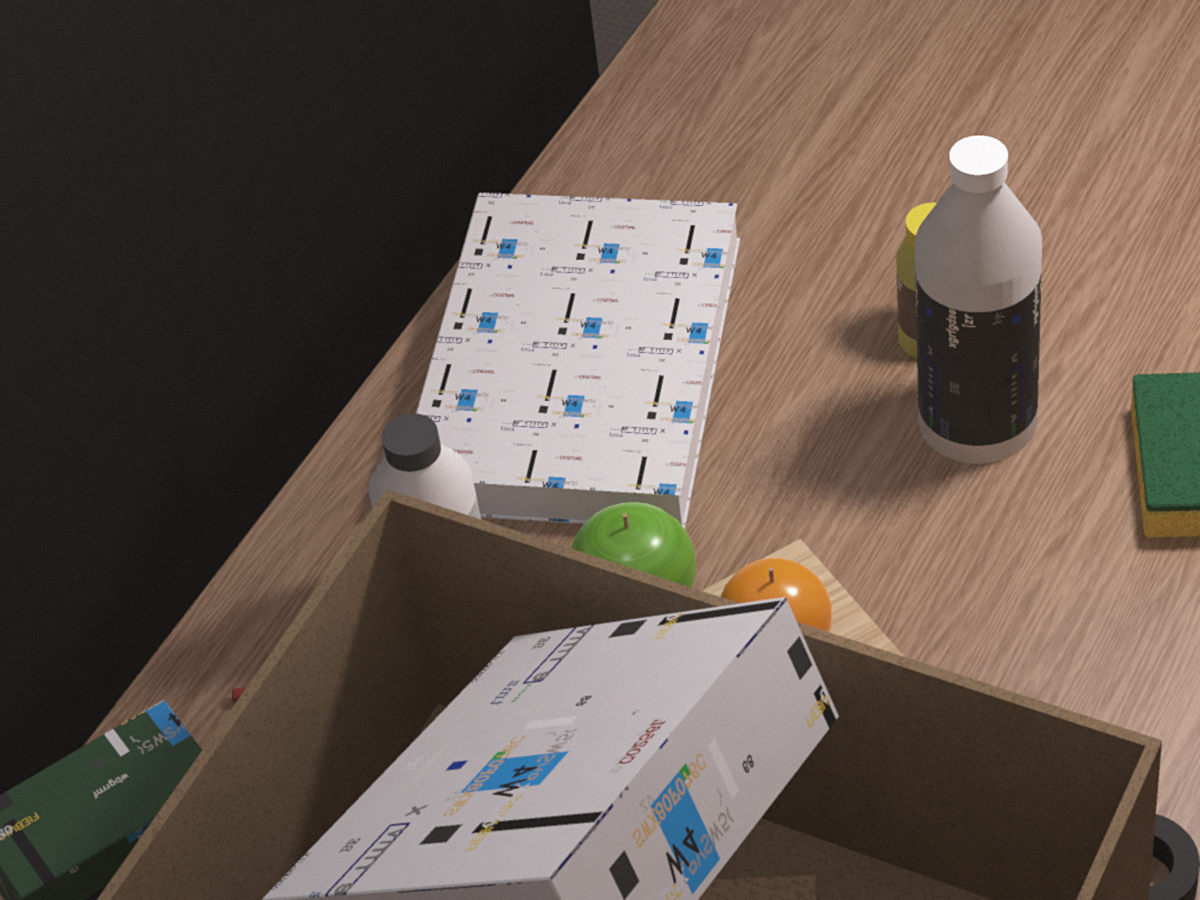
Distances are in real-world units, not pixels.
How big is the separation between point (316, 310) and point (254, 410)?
96 millimetres

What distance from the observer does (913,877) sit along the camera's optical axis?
1399 millimetres

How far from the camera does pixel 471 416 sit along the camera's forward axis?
63.28 inches

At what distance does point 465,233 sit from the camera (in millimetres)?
2299

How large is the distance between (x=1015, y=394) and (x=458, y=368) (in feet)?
1.068

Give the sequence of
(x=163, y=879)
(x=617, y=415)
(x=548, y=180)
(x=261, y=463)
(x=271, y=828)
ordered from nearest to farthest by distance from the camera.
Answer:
(x=163, y=879) → (x=271, y=828) → (x=617, y=415) → (x=548, y=180) → (x=261, y=463)

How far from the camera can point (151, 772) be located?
4.600 feet

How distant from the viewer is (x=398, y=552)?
140.4 cm

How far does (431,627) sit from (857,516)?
267 millimetres

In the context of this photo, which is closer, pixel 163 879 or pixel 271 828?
pixel 163 879

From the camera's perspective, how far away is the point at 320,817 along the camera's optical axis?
1.408 meters

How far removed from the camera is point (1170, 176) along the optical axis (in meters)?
1.728

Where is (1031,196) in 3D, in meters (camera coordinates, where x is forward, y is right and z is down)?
(1.728, 0.267, -0.157)

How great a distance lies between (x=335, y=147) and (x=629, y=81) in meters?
0.314

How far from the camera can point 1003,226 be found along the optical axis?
1472mm

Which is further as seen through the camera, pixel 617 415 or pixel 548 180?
pixel 548 180

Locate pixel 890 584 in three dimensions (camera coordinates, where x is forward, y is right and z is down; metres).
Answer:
(1.532, 0.160, 0.074)

